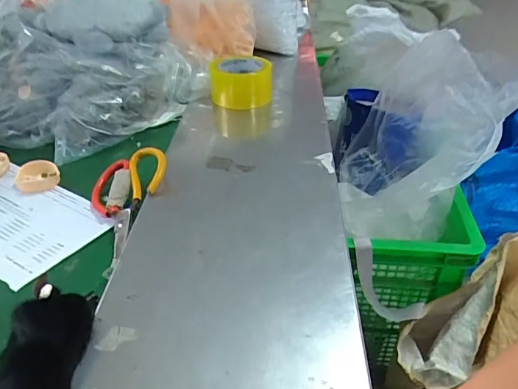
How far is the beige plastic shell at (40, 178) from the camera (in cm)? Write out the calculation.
Edge pixels: (15, 179), (60, 179)
Physical size ≈ 6.3 cm
Size in the image = 60 − 15 = 45 px
Focal length ≈ 440 px
Depth = focal length × physical size ÷ size in the image = 440 × 6.3 ÷ 45 = 61.6 cm
